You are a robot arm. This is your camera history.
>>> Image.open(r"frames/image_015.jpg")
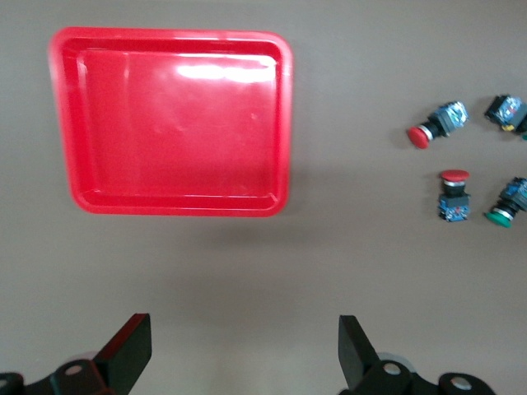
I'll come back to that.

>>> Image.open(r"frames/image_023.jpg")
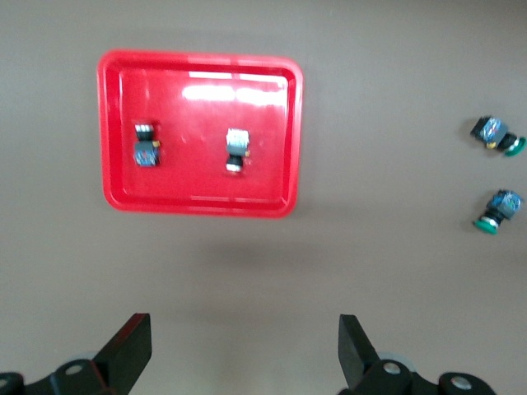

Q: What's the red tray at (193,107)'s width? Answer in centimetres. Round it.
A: 33 cm.
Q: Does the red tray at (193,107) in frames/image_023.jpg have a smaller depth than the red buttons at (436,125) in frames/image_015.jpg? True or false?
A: False.
